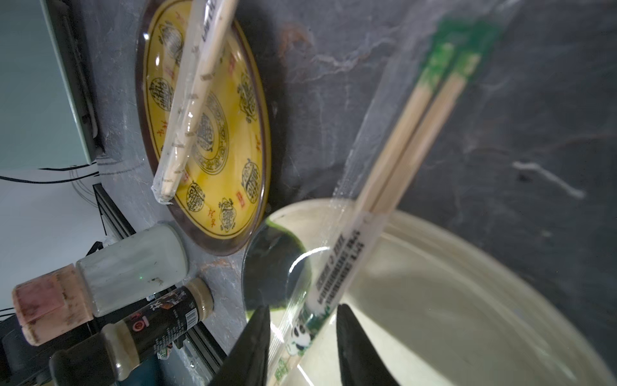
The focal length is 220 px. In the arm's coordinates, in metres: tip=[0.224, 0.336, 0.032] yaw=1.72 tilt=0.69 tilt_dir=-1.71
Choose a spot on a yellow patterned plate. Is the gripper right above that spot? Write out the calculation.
Yellow patterned plate: at (221, 195)
Going straight down, the gripper lands at: (303, 315)
Offset right in the image ≈ -0.087 m
Offset up in the image ≈ 0.031 m
Image right, in the arm's axes = (cos(yaw), sin(yaw)) = (cos(1.72), sin(1.72)) = (-0.149, 0.989)
Image up, in the arm's axes = (-sin(yaw), cos(yaw)) = (-0.989, -0.149)
Move = offset right * image right + offset up * image up = -0.087 * (-0.149, 0.989) + 0.031 * (-0.989, -0.149) = (-0.018, -0.091) m
Goal = tip + move = (0.224, 0.336) + (-0.018, -0.091) = (0.206, 0.245) m
Length of the move = sqrt((-0.018)^2 + (-0.091)^2) = 0.093 m
Lined up (within 0.02 m)? 0.093 >= 0.02, so no
